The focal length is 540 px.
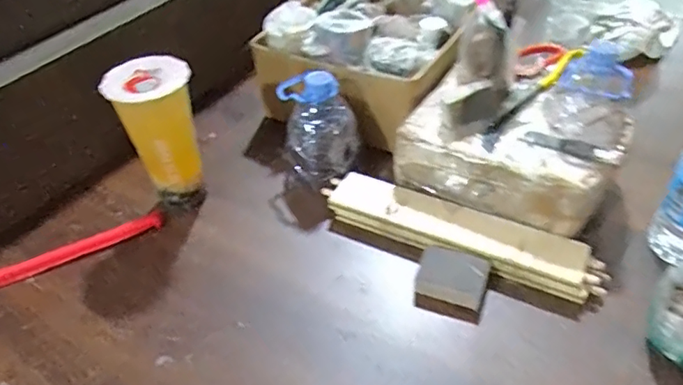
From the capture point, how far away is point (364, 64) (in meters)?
0.666

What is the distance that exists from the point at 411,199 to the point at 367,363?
212mm

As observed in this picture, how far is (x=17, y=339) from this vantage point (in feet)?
1.857

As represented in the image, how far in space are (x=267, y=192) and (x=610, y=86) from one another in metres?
0.410

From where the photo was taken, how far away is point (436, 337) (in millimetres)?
541

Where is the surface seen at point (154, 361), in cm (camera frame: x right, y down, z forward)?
(-18.5, 16.7, 53.6)

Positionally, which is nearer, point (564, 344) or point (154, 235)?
point (564, 344)

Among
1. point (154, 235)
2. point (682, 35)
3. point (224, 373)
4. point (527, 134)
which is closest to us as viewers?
point (224, 373)

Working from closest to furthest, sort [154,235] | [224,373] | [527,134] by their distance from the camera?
[224,373] < [527,134] < [154,235]

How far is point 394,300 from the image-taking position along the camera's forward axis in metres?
0.572

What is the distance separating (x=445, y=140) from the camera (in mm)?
604

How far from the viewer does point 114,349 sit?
1.790 feet

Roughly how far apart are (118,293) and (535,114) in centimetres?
49.8

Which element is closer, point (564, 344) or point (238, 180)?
point (564, 344)

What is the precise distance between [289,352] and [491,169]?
0.281 meters

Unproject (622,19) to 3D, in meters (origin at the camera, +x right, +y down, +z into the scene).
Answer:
(0.444, -0.274, 0.859)

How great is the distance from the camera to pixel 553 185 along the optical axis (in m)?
0.543

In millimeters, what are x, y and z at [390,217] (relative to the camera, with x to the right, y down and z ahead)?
(56, 28, 622)

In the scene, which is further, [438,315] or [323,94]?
[323,94]

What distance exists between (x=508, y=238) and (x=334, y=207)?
0.662 feet

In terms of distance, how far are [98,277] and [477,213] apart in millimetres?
435

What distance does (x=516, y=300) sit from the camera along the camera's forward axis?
558 mm

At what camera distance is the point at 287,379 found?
0.520m
